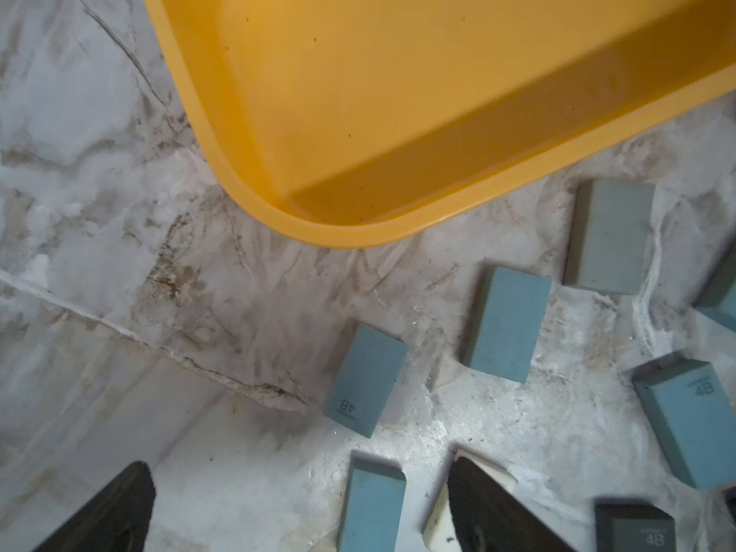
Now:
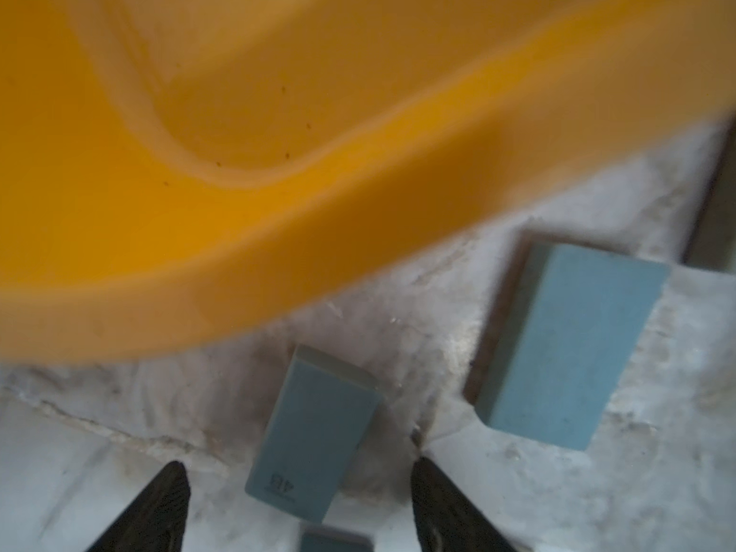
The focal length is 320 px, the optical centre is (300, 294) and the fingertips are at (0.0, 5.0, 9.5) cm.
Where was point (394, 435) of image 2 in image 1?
[415, 383]
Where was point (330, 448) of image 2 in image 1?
[379, 382]
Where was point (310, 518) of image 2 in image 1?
[364, 432]
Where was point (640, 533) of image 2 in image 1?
[570, 454]
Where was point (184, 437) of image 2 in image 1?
[279, 384]
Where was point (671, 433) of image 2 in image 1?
[575, 383]
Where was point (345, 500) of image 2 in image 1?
[383, 431]
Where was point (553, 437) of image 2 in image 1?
[505, 373]
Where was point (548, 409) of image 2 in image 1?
[501, 356]
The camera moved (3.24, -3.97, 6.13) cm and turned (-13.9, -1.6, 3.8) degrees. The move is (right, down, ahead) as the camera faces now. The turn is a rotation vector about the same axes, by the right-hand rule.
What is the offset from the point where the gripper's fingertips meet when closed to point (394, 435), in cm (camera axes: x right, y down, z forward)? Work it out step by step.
Match in image 1: (415, 383)
Lens distortion: small
With the camera's turn undone = (415, 383) rotated by (13.9, 1.6, -3.8) degrees = (424, 296)
Shift in y = 296 - 435 = -139 px
Pixels from centre = 296 - 294 = 2 px
Depth = (focal length · move down - pixels from centre · move ahead) / shift = (320 · (-3.97) - 2 · 6.13) / (-139) = (-1270.4 - 12.26) / (-139) = -1282.66 / (-139) = 9.2 cm
Right of the camera ≈ 2.7 cm
Down from the camera ≈ 3.8 cm
Offset = (right, down, depth) - fingertips = (2.7, 3.8, 9.2) - (0.0, 5.0, 9.5) = (2.7, -1.2, -0.3) cm
Between the fingers? maybe
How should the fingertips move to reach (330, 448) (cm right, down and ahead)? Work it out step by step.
Match in image 1: (379, 382)
Lens distortion: small
With the camera's turn undone = (379, 382) rotated by (13.9, 1.6, -3.8) degrees = (389, 297)
Shift in y = 297 - 448 = -151 px
Pixels from centre = 297 - 294 = 3 px
Depth = (focal length · move down - pixels from centre · move ahead) / shift = (320 · (-3.97) - 3 · 6.13) / (-151) = (-1270.4 - 18.39) / (-151) = -1288.79 / (-151) = 8.5 cm
Right of the camera ≈ 0.8 cm
Down from the camera ≈ 3.8 cm
Offset = (right, down, depth) - fingertips = (0.8, 3.8, 8.5) - (0.0, 5.0, 9.5) = (0.8, -1.2, -1.0) cm
Between the fingers? maybe
